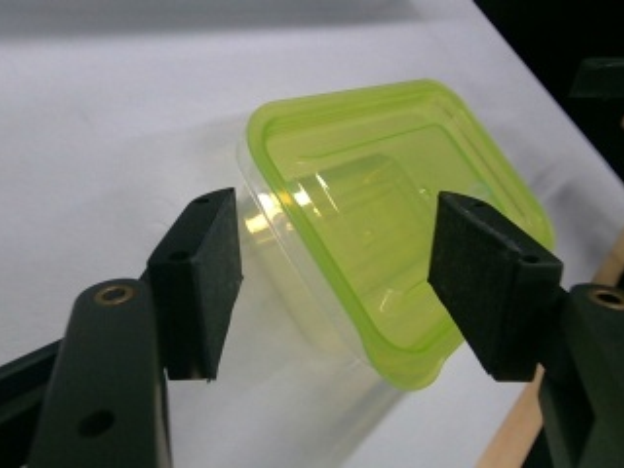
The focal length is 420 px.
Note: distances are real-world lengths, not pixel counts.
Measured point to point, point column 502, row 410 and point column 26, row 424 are 9 inches apart.
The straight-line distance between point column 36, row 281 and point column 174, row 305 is 4 inches.
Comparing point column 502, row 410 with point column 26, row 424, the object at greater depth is point column 502, row 410.
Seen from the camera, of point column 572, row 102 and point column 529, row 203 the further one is point column 572, row 102.
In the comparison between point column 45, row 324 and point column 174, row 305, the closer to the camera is point column 174, row 305.
